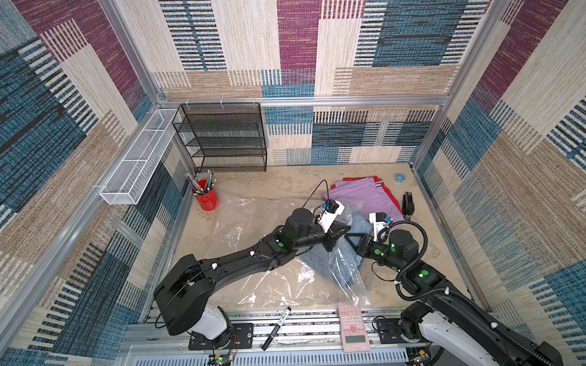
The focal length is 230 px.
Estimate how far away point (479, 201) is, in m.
0.839
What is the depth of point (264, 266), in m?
0.556
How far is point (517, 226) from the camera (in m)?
0.693
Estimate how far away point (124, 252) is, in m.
0.770
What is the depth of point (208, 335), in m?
0.602
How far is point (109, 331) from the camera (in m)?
0.700
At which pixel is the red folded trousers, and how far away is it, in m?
(377, 180), 1.105 m
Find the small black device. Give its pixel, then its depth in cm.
(407, 209), 100.1 cm
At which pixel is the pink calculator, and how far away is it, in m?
(355, 335), 0.741 m
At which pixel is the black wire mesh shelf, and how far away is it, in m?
(222, 137), 1.118 m
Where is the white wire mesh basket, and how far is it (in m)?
(128, 181), 0.725 m
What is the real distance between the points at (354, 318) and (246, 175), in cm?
80.3
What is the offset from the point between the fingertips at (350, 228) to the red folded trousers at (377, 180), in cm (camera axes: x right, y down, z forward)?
21.8, -16.6, 37.6
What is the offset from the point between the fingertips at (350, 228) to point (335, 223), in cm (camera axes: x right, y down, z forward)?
-5.1, -2.1, -3.1
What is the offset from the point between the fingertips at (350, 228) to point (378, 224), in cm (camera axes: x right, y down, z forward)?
8.5, -1.4, -1.1
